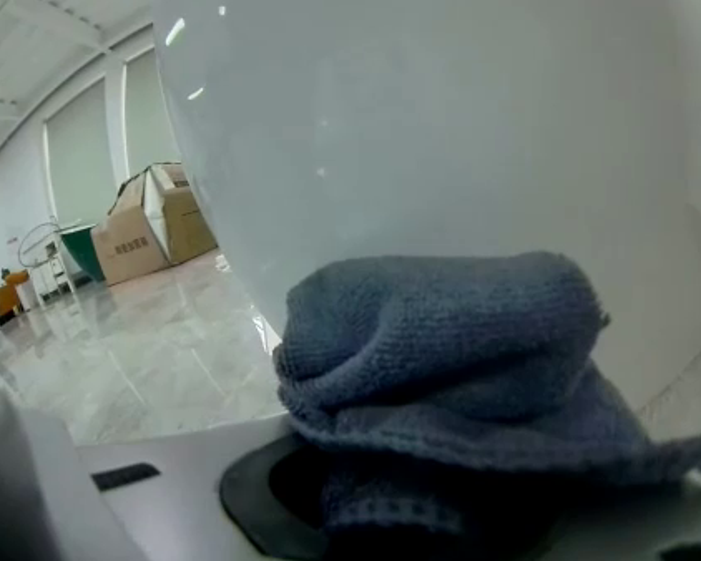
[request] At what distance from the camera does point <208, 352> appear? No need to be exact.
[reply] It's about 44 cm away.
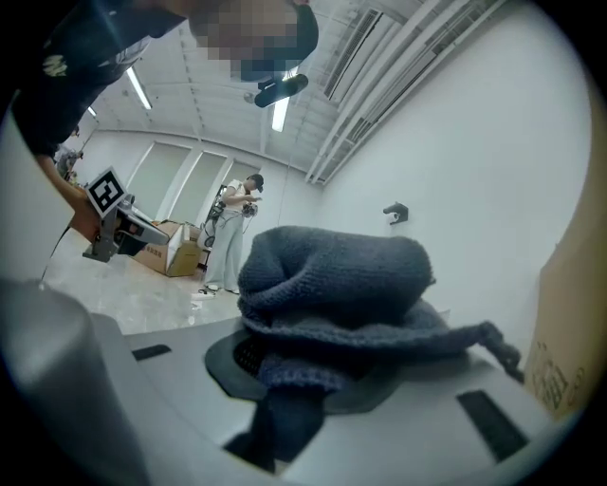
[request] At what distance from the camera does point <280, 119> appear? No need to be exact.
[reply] It's about 178 cm away.
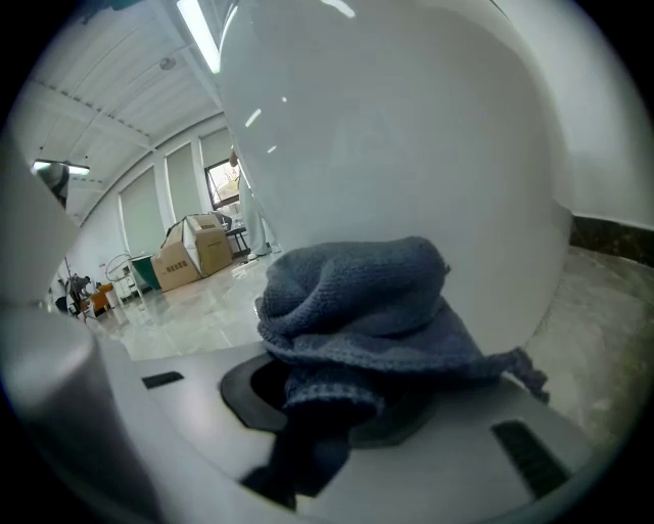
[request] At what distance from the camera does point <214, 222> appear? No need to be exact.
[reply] It's about 153 cm away.
